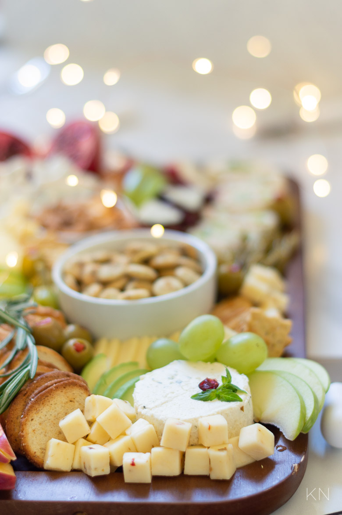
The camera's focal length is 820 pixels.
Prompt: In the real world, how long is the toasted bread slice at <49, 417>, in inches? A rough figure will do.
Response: 2 inches

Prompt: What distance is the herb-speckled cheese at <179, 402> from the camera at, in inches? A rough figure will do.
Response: 19 inches

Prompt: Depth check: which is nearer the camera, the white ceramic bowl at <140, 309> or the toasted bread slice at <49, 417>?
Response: The toasted bread slice

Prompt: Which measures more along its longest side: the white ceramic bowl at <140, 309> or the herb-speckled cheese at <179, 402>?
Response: The white ceramic bowl

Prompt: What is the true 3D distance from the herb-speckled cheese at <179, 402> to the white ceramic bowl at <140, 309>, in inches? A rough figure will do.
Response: 4 inches

